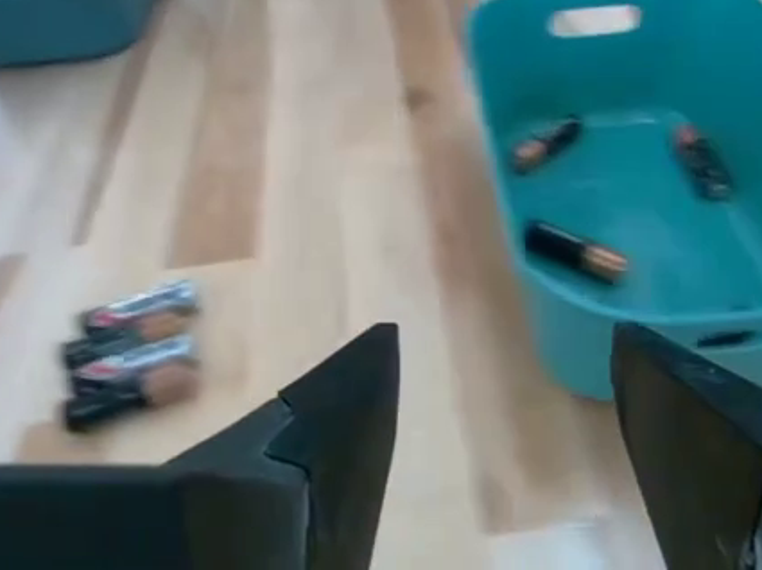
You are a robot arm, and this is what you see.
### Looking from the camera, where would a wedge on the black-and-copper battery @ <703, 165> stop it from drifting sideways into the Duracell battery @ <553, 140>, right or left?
left

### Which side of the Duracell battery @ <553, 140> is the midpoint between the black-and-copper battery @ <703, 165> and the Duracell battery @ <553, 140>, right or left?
right

